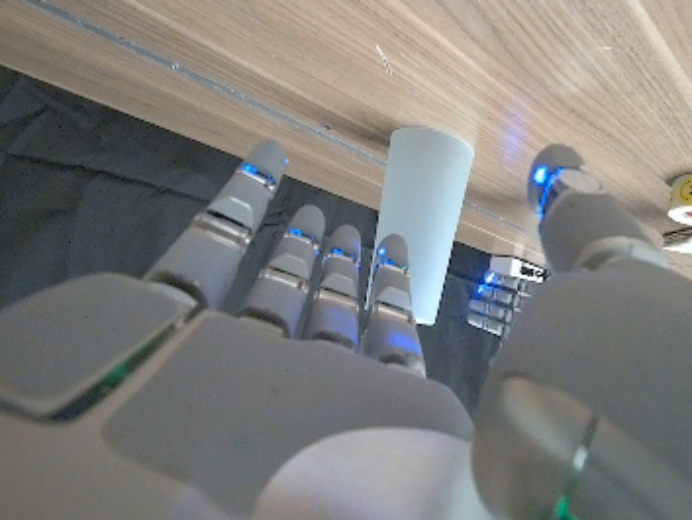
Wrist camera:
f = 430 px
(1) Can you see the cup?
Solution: yes
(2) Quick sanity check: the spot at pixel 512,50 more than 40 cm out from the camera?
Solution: no
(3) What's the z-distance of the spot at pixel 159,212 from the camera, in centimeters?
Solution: 76.7
